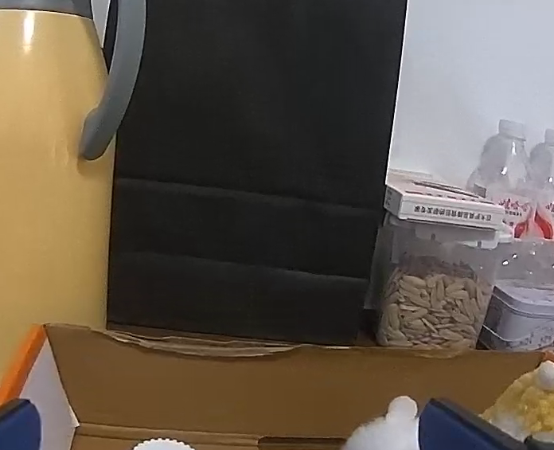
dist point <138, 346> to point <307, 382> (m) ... 0.102
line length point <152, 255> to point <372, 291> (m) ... 0.210
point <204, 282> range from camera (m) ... 0.512
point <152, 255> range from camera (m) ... 0.506
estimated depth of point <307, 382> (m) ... 0.344
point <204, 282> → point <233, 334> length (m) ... 0.054
